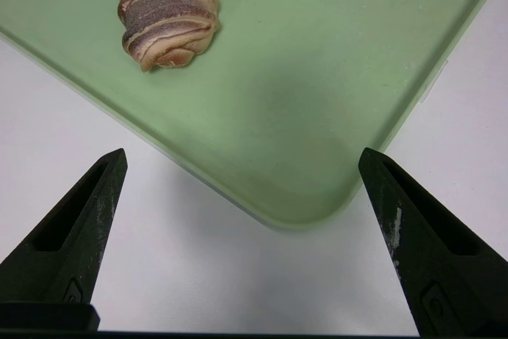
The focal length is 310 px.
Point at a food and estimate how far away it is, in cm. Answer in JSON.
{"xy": [172, 26], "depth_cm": 18.7}
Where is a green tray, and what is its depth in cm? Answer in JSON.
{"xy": [299, 92], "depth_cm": 19.8}
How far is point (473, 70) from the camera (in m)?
0.178
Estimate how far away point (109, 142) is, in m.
0.228
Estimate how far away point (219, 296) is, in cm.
18.6
